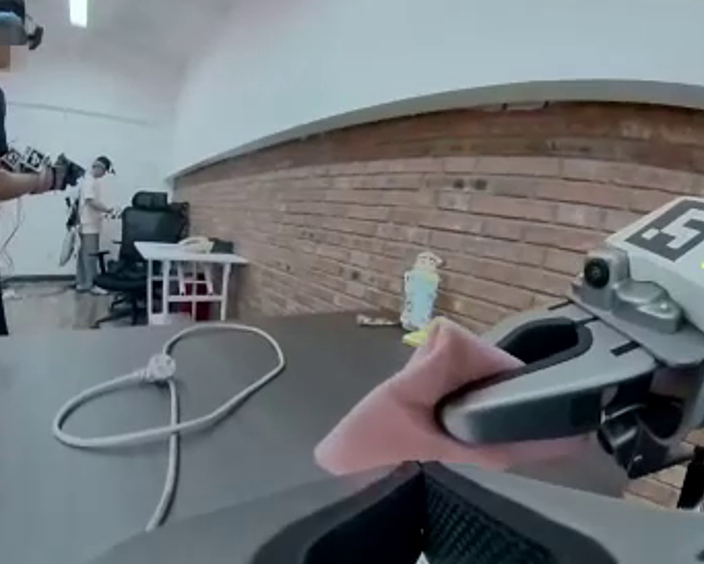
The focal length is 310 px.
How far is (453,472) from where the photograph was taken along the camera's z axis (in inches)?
3.53

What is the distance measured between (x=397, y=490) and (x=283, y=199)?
5.704ft

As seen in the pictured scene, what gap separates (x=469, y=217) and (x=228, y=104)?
2.183m

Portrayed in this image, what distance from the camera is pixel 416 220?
101.8 cm

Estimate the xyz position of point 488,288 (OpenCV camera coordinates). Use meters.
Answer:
(0.378, 0.013, 0.815)

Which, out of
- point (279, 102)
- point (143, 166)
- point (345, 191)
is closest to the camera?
point (345, 191)

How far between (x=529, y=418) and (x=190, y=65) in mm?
5221

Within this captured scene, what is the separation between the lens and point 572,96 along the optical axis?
57.0cm

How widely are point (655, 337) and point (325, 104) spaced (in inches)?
54.40

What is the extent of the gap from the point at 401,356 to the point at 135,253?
2.940 m

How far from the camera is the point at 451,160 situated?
91.6 centimetres

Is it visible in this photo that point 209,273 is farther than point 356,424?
Yes

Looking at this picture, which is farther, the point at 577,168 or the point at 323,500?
the point at 577,168

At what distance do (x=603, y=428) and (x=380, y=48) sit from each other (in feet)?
4.127

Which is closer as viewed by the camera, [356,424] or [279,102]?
[356,424]

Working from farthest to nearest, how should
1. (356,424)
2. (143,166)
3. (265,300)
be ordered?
1. (143,166)
2. (265,300)
3. (356,424)

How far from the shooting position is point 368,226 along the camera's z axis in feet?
3.911

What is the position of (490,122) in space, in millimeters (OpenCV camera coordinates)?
(386, -477, 812)

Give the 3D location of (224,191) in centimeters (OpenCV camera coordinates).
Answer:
(-103.3, -72.9, 247.4)

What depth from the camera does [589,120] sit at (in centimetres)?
59.8

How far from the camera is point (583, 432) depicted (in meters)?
0.107

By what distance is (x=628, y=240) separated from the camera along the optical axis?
0.135 metres

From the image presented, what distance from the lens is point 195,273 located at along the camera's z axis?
192.7 cm
